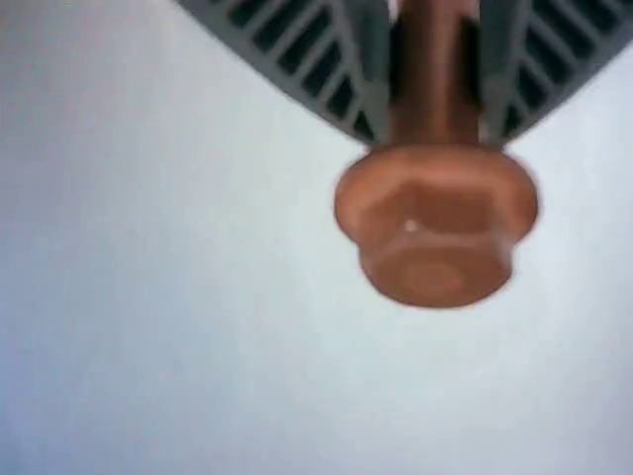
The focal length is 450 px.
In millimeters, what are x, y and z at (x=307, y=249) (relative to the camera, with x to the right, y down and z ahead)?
(1, 9, 212)

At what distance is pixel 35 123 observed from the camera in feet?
0.640

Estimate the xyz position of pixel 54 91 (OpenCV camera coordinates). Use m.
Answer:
(-0.106, -0.059, 0.191)

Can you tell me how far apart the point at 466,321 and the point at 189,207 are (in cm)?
14.4

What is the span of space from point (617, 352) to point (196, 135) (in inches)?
9.13

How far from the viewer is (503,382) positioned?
0.233 meters

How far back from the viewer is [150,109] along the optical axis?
19.3cm

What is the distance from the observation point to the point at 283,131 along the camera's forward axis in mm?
196

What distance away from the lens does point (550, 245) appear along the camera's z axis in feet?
0.686

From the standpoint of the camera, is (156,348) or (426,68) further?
(156,348)

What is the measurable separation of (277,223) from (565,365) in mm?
164

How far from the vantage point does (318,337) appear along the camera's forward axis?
226 millimetres

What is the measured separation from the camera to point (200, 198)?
0.205 m

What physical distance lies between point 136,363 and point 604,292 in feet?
0.768

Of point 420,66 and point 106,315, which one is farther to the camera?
point 106,315

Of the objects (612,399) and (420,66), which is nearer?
(420,66)

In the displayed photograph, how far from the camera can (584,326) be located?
0.222 metres
